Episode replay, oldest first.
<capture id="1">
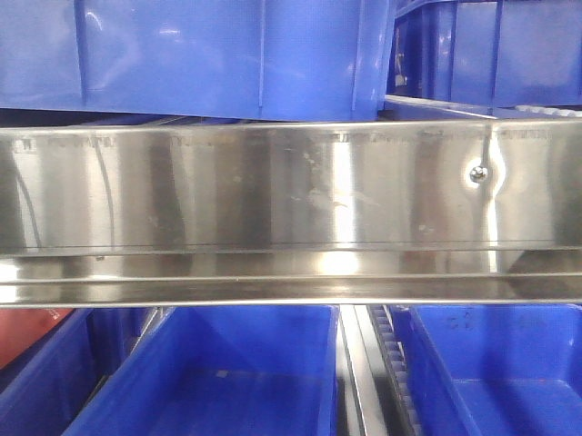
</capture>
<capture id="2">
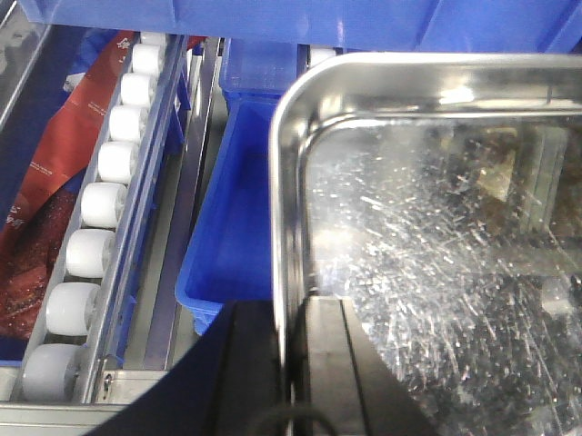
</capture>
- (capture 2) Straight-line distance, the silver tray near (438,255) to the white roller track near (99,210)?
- 22.0 cm
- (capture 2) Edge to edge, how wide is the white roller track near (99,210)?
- 2.7 cm
